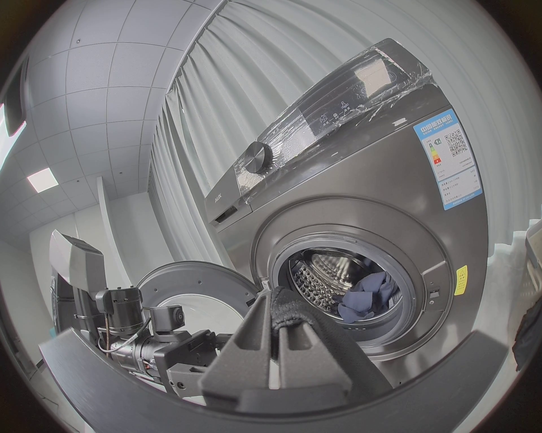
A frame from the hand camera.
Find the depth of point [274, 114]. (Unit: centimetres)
76.4 cm
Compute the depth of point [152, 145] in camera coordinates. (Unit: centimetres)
208.4 cm
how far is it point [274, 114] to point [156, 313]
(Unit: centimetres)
97.7 cm
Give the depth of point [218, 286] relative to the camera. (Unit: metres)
0.346 m
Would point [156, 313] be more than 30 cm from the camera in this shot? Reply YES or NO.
NO
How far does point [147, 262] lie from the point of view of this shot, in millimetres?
2737 mm
